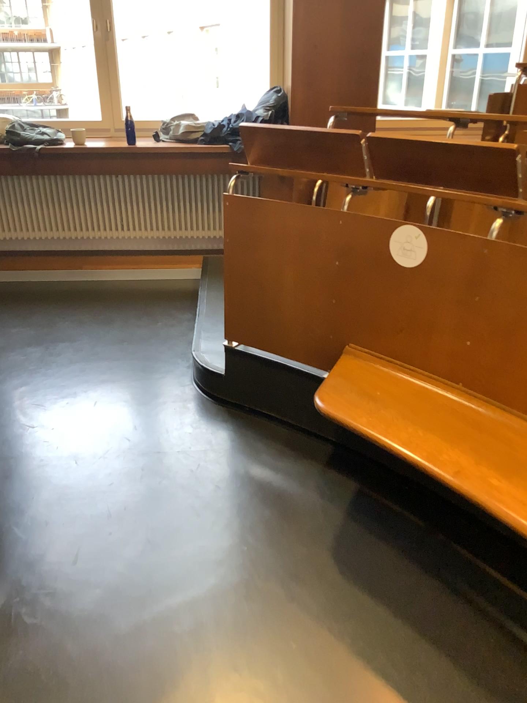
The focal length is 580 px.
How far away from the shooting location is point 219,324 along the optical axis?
10.5ft

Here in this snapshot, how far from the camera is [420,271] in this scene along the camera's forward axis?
1931 mm

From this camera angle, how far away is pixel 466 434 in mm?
1729

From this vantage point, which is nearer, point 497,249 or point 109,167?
point 497,249

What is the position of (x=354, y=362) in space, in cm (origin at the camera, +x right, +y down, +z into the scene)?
(33, 7, 211)

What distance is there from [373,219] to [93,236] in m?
3.13

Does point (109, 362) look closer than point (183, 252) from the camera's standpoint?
Yes

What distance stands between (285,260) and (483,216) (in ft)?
2.52

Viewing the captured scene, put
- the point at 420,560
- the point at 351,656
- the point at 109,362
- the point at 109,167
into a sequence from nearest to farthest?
the point at 351,656, the point at 420,560, the point at 109,362, the point at 109,167

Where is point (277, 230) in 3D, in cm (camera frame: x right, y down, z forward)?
(6, -44, 226)

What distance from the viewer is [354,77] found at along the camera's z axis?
390 cm

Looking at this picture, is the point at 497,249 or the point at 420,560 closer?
the point at 497,249

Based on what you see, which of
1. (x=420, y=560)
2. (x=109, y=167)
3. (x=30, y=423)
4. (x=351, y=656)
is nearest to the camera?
(x=351, y=656)

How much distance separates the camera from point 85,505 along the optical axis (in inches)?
84.6

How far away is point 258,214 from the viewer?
2.29 m

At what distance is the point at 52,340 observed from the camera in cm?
346

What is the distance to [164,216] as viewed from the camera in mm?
4598

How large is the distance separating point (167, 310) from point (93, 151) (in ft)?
4.19

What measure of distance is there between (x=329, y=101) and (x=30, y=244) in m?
2.50

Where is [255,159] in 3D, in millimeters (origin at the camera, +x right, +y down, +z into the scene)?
(-28, -740, 2332)

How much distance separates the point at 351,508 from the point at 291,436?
51 centimetres

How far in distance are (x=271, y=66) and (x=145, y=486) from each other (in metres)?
3.57

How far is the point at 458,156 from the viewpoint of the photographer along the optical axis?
6.01 feet
